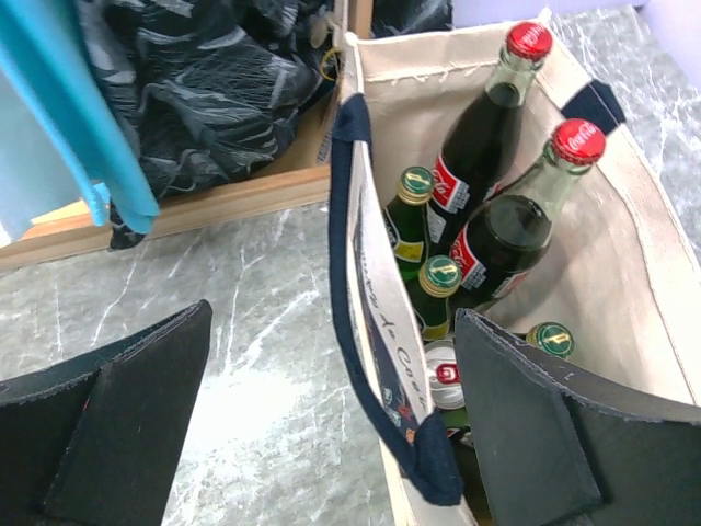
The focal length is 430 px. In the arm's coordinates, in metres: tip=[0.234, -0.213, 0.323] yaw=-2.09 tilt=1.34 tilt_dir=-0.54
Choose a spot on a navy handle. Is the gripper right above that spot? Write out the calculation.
Navy handle: pixel (427, 462)
Spot straight below the gripper: (317, 420)
Error right in the picture ≈ 0.045 m
Error up in the picture ≈ -0.045 m
Picture right, in the arm's axes = (cos(yaw), sin(yaw)) = (cos(-2.09), sin(-2.09)) = (-0.496, -0.868)
Picture up, in the arm's axes = (-sin(yaw), cos(yaw)) = (0.868, -0.496)
Move = error right × picture right + error up × picture up = 0.045 × (-0.496, -0.868) + (-0.045) × (0.868, -0.496) = (-0.061, -0.017) m
Goal = tip + move = (0.234, -0.213) + (-0.061, -0.017) = (0.173, -0.230) m
Length of the move = √((-0.061)² + (-0.017)²) = 0.063 m
Lined up (within 0.02 m)? 0.063 ≥ 0.02, so no
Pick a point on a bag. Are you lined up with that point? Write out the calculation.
Bag: pixel (617, 276)
Spot straight below the gripper: (317, 420)
Error right in the picture ≈ 0.192 m
Error up in the picture ≈ 0.072 m
Picture right, in the arm's axes = (cos(yaw), sin(yaw)) = (cos(-2.09), sin(-2.09)) = (-0.496, -0.868)
Picture up, in the arm's axes = (-sin(yaw), cos(yaw)) = (0.868, -0.496)
Move = error right × picture right + error up × picture up = 0.192 × (-0.496, -0.868) + 0.072 × (0.868, -0.496) = (-0.033, -0.202) m
Goal = tip + move = (0.234, -0.213) + (-0.033, -0.202) = (0.201, -0.415) m
Length of the move = √((-0.033)² + (-0.202)²) = 0.205 m
Lined up (within 0.02 m)? 0.205 ≥ 0.02, so no
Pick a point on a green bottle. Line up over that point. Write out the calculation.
Green bottle: pixel (405, 213)
Spot straight below the gripper: (317, 420)
Error right in the picture ≈ 0.062 m
Error up in the picture ≈ 0.144 m
Picture right, in the arm's axes = (cos(yaw), sin(yaw)) = (cos(-2.09), sin(-2.09)) = (-0.496, -0.868)
Picture up, in the arm's axes = (-sin(yaw), cos(yaw)) = (0.868, -0.496)
Move = error right × picture right + error up × picture up = 0.062 × (-0.496, -0.868) + 0.144 × (0.868, -0.496) = (0.094, -0.125) m
Goal = tip + move = (0.234, -0.213) + (0.094, -0.125) = (0.328, -0.338) m
Length of the move = √(0.094² + (-0.125)²) = 0.156 m
Lined up already (within 0.02 m)? 0.156 ≥ 0.02, so no
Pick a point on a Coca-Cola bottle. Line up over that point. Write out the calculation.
Coca-Cola bottle: pixel (478, 150)
Spot straight below the gripper: (317, 420)
Error right in the picture ≈ 0.110 m
Error up in the picture ≈ 0.173 m
Picture right, in the arm's axes = (cos(yaw), sin(yaw)) = (cos(-2.09), sin(-2.09)) = (-0.496, -0.868)
Picture up, in the arm's axes = (-sin(yaw), cos(yaw)) = (0.868, -0.496)
Move = error right × picture right + error up × picture up = 0.110 × (-0.496, -0.868) + 0.173 × (0.868, -0.496) = (0.096, -0.181) m
Goal = tip + move = (0.234, -0.213) + (0.096, -0.181) = (0.330, -0.394) m
Length of the move = √(0.096² + (-0.181)²) = 0.205 m
Lined up already (within 0.02 m)? 0.205 ≥ 0.02, so no
